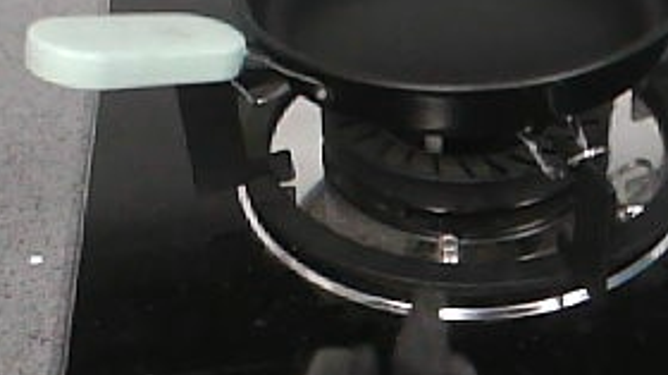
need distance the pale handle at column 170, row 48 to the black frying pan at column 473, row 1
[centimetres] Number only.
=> 15.3
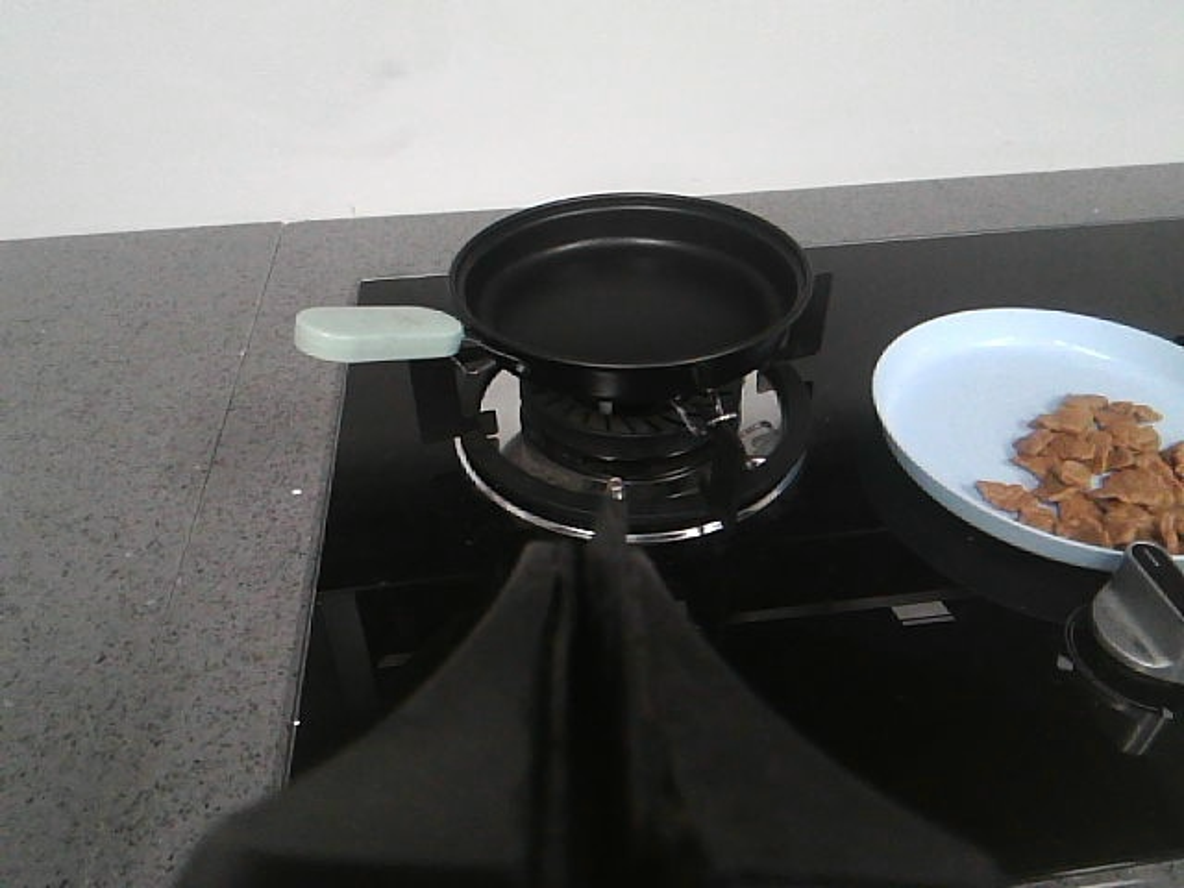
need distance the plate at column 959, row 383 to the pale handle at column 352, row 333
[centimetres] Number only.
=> 31.9
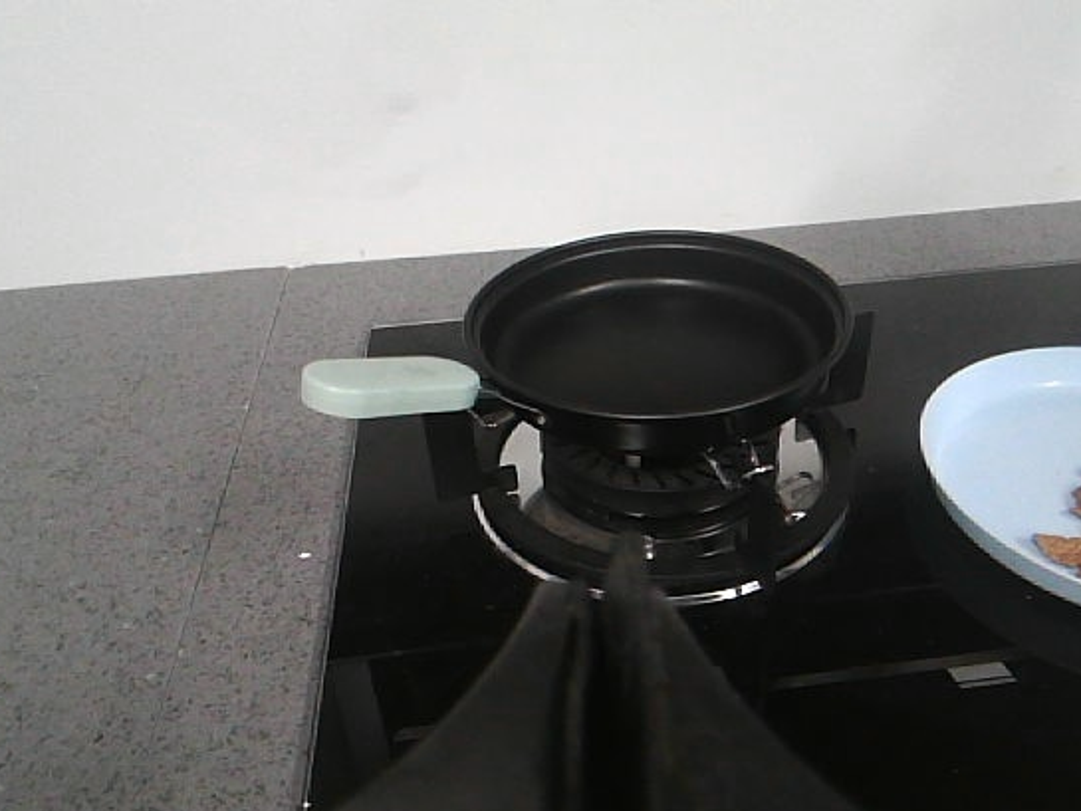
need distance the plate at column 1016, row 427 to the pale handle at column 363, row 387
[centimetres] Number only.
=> 32.0
